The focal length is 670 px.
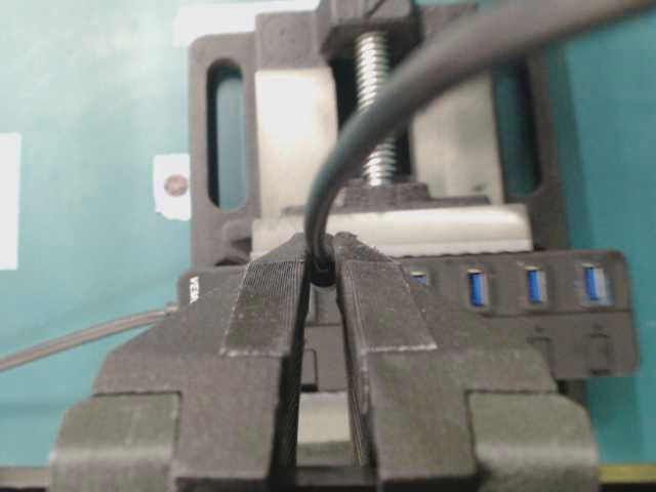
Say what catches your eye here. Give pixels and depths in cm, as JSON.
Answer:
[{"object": "fixed hub", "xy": [513, 308], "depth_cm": 23.5}]

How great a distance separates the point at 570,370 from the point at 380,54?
0.457ft

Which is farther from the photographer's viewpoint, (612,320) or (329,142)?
(329,142)

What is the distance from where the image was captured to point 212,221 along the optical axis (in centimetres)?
28.5

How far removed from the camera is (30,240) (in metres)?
0.29

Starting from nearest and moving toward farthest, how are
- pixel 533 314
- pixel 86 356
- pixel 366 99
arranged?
pixel 533 314
pixel 366 99
pixel 86 356

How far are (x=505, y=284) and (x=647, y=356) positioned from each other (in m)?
0.10

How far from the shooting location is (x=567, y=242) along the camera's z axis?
285 mm

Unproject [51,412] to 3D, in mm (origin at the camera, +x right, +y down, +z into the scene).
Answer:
(-116, 67, 282)

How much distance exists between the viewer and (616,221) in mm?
296

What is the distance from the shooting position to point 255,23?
285mm

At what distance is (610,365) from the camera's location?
0.23 metres

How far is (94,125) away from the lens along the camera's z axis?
0.30 metres

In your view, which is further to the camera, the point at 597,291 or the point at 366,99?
the point at 366,99

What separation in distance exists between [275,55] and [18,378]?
0.18 meters

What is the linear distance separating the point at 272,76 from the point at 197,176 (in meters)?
0.05

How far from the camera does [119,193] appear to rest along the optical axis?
298mm

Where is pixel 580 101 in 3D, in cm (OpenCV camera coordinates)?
(11.8, -7.0, 30.7)
